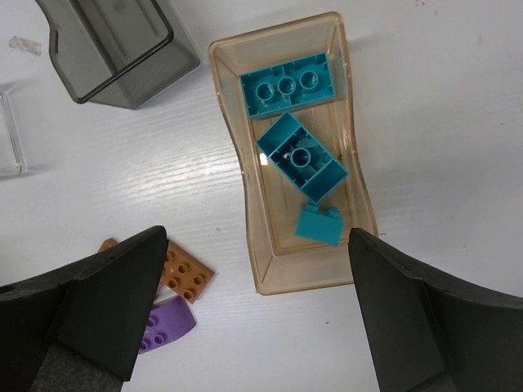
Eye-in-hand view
In the photo, the purple lego at (172, 320) appears, relative to the teal hollow-side-up brick at (288, 143), more to the left.
Considering only the image's vertical axis, the way the purple lego at (172, 320) lies from the teal hollow-side-up brick at (288, 143) is down.
For the teal hollow-side-up brick at (288, 143) to get to the orange-brown lego at (185, 275), it must be dragged across the image to the left.
In image terms, the vertical direction the orange-brown lego at (185, 275) must move to reach the teal hollow-side-up brick at (288, 143) is up.
